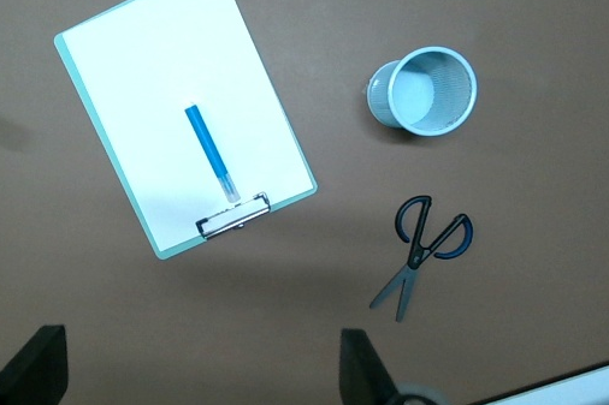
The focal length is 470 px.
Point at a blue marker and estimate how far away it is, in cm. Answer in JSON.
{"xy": [194, 114], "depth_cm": 56.5}
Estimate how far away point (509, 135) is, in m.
0.564
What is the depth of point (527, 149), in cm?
56.5
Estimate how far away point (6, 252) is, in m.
0.603
